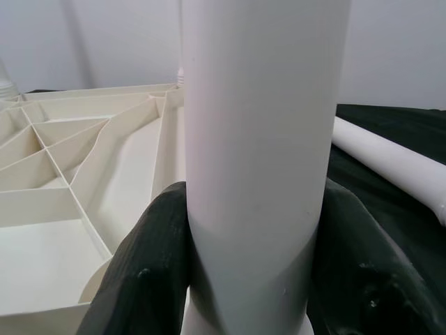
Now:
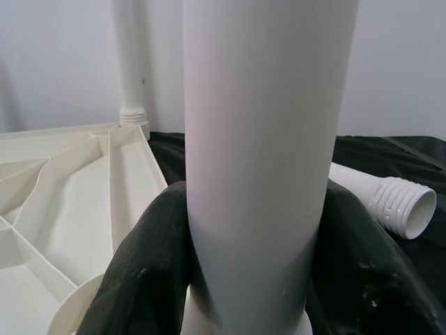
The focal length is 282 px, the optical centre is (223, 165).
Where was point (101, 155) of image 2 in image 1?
[158, 116]
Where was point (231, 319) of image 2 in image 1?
moved
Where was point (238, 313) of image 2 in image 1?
moved
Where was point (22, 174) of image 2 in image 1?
[84, 133]
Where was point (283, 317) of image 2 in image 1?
on the gripper
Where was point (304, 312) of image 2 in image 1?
on the gripper
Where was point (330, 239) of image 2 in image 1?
on the gripper
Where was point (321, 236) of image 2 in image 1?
on the gripper
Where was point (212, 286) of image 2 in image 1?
moved
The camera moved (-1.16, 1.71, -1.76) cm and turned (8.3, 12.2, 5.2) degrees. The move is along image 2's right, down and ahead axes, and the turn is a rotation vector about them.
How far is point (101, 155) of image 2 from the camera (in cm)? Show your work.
Same point in image 1: (158, 116)
Lens distortion: small
Without the rotation = (158, 116) rotated by (-8.3, -12.2, -5.2) degrees = (89, 165)
Disparity in x = 89 - 101 = -12 px
Pixels from centre = 89 - 223 = -134 px
Depth = (focal length * move right - pixels from centre * move ahead) / disparity = (282 * (-1.16) - (-134) * (-1.76)) / (-12) = (-327.12 - 235.84) / (-12) = -562.96 / (-12) = 46.9 cm
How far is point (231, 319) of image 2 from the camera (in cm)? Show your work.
Same point in image 1: it moved, so can't triangulate
Estimated depth: about 7.0 cm
